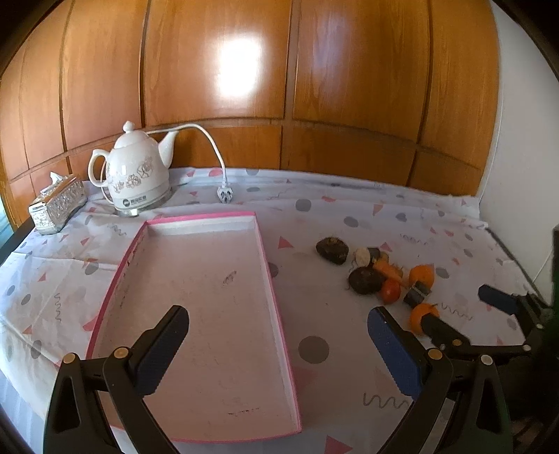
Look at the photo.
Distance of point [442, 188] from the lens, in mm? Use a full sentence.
Point [442, 188] sits 545 millimetres from the camera.
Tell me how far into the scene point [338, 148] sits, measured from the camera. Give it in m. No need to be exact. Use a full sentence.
Point [338, 148] has a depth from the camera of 0.50 metres.
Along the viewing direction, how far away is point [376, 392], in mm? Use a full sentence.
The distance between the lens and point [376, 392] is 148 millimetres.
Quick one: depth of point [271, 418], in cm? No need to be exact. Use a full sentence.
Point [271, 418] appears at a camera distance of 13 centimetres.
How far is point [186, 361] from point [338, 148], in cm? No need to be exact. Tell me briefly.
Straight-line distance, point [186, 361] to point [338, 148]: 54 centimetres.
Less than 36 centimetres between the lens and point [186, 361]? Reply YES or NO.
YES
